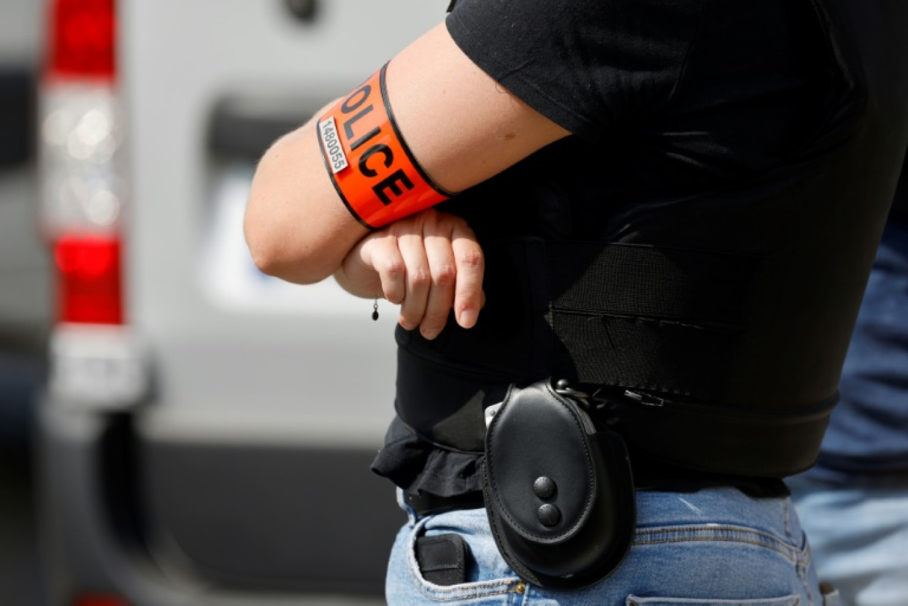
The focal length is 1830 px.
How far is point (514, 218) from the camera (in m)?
1.204
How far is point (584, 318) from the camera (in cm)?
117.8
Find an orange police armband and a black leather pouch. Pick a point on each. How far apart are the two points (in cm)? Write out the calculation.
Orange police armband: at (373, 158), depth: about 115.1 cm
Black leather pouch: at (555, 491), depth: about 116.5 cm
Difference across the image: about 24.0 cm
Depth difference = 116.5 - 115.1 = 1.4 cm
Straight-line distance = sqrt(difference across the image^2 + depth difference^2) = sqrt(24.0^2 + 1.4^2) = 24.0 cm
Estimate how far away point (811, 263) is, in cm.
116.8
